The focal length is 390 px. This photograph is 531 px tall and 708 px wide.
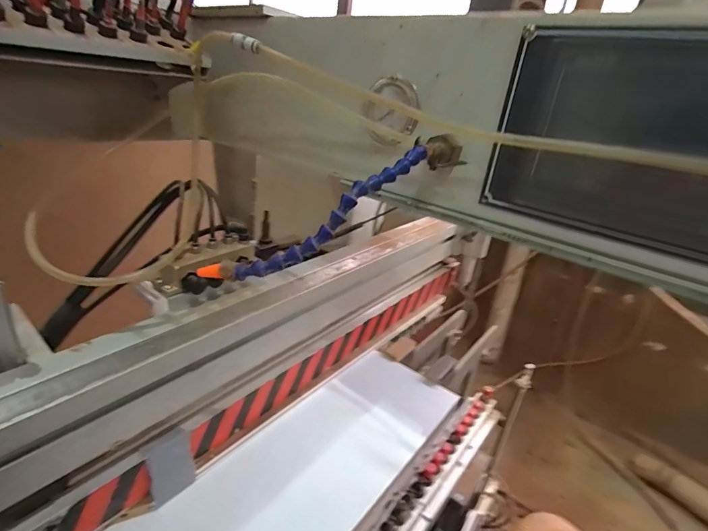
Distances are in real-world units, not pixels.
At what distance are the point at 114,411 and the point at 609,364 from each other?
2230 mm

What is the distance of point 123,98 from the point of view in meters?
0.586

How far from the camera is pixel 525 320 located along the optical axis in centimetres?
234.9

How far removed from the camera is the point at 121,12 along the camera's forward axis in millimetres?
455

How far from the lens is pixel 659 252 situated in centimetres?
34.4

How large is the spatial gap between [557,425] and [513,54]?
2148 mm

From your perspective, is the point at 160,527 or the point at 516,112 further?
the point at 160,527

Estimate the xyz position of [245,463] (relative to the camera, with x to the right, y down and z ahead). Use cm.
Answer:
(-14.7, 26.6, 53.5)

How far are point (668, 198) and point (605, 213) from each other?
4.5 centimetres

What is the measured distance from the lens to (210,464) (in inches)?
20.38

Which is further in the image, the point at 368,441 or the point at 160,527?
the point at 368,441

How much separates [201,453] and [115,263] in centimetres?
29.3

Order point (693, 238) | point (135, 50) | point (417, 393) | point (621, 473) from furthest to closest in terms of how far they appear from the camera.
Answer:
point (621, 473) > point (417, 393) > point (135, 50) > point (693, 238)

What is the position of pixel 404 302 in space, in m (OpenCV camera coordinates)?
(0.111, 0.079, 0.867)

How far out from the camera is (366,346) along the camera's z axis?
773mm

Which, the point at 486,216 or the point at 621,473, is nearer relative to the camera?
the point at 486,216

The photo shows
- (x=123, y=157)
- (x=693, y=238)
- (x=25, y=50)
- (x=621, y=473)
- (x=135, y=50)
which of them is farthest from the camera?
(x=621, y=473)

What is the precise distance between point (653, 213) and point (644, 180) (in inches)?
1.17

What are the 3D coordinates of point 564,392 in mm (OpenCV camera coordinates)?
(1074, 647, 2088)

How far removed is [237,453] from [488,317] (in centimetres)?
193.3

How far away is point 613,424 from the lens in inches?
79.92

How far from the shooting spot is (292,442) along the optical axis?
56.9 cm

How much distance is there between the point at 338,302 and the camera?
65.0 centimetres
